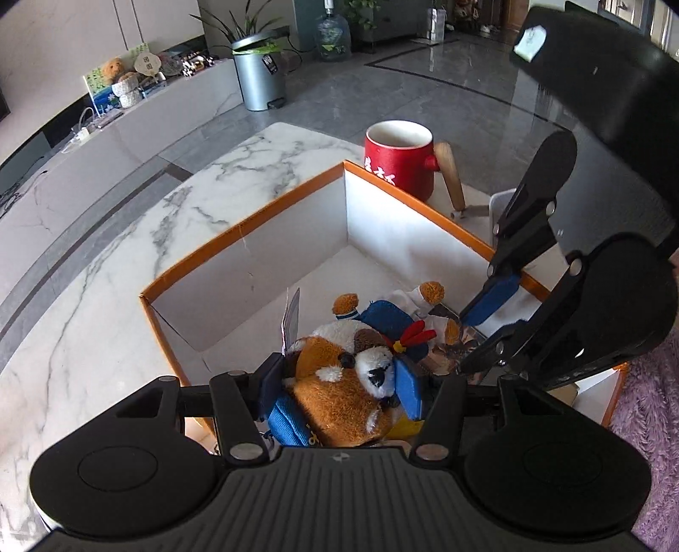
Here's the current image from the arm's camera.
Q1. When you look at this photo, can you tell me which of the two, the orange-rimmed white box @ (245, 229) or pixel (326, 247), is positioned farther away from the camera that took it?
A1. Farther: pixel (326, 247)

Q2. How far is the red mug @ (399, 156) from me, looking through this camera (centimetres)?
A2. Roughly 32.3 centimetres from the viewpoint.

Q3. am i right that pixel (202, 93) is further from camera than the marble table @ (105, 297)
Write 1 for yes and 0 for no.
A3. 1

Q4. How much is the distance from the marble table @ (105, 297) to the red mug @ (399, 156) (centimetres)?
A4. 41.0 centimetres

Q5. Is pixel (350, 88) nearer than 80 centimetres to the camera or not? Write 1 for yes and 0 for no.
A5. 0

